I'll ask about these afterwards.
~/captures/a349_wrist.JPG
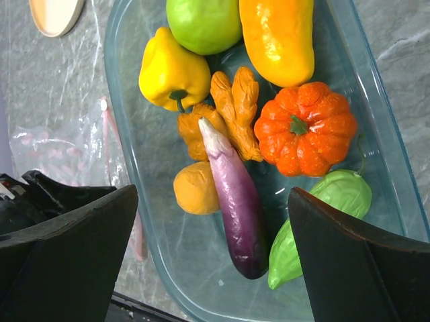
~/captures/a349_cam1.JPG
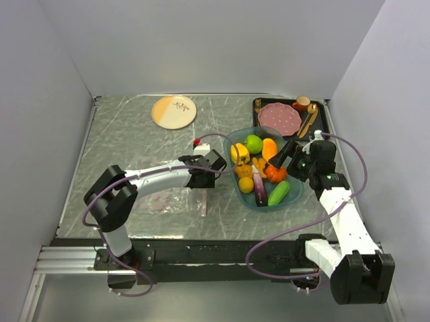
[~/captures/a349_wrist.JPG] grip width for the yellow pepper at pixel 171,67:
8.5 centimeters
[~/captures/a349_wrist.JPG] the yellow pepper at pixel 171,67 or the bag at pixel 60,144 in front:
the yellow pepper
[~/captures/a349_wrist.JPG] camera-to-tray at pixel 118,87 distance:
42.1 centimeters
